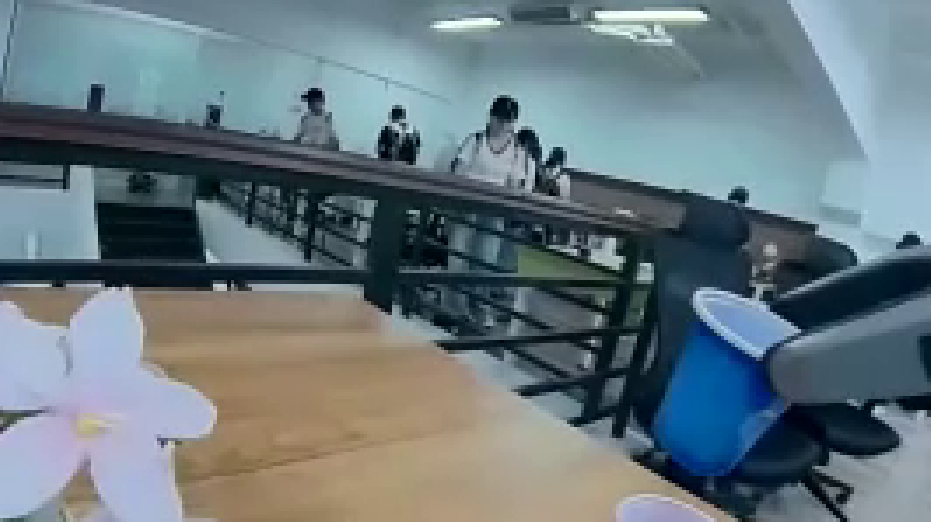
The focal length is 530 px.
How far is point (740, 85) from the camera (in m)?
5.097
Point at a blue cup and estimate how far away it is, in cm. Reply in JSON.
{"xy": [715, 415], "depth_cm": 23.5}
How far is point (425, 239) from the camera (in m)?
3.414
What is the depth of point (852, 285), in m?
0.257
